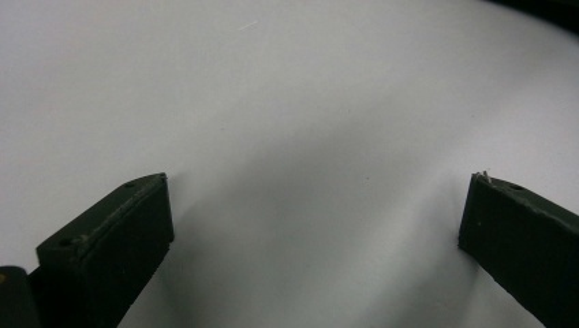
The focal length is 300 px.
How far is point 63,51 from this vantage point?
14.9cm

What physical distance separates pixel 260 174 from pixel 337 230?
0.038 meters

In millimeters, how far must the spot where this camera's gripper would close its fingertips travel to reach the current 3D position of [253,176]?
26

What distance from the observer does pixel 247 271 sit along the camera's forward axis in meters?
0.107

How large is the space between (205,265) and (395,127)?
0.315 feet

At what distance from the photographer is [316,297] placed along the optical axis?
104 mm

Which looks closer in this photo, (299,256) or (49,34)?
(299,256)

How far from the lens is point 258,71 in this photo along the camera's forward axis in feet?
0.471

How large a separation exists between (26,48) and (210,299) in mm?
157

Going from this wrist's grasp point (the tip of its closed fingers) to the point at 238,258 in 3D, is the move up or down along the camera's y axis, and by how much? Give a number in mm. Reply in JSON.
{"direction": "down", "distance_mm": 27}

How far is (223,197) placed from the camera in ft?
0.387

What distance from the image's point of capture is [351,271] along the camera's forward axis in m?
0.106

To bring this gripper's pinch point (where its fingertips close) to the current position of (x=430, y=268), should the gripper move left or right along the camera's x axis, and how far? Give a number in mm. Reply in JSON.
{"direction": "right", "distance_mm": 42}

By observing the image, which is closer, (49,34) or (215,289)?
(215,289)

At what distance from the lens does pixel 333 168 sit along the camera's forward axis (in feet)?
0.399

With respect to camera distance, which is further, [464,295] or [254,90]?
[254,90]

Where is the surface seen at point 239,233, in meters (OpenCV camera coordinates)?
(-0.019, 0.026, 0.111)

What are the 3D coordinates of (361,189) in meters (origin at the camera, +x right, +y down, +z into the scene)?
(0.028, 0.010, 0.118)

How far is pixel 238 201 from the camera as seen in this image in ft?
0.383

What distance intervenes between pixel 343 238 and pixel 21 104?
0.511ft

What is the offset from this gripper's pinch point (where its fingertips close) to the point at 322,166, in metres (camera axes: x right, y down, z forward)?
(0.004, -0.007, 0.009)

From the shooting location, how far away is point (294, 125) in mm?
131

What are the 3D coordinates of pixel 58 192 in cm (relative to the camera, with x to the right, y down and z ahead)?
(-9.3, 1.1, 11.8)

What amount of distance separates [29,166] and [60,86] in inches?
1.63

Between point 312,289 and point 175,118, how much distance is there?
0.303ft
